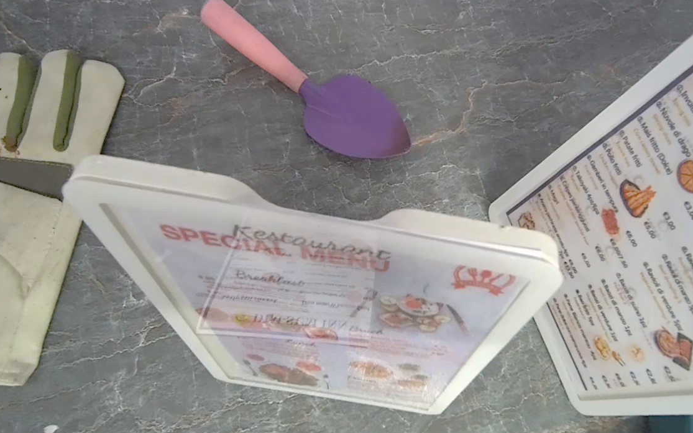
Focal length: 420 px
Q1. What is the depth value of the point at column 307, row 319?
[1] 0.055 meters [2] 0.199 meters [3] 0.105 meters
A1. 2

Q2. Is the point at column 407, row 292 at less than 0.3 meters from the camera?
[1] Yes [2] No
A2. 1

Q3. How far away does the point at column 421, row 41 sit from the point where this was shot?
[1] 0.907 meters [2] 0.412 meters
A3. 2

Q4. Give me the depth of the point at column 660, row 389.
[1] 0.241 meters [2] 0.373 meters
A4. 1

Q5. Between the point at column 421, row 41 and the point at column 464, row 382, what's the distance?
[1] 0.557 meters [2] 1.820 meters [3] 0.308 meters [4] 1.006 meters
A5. 3

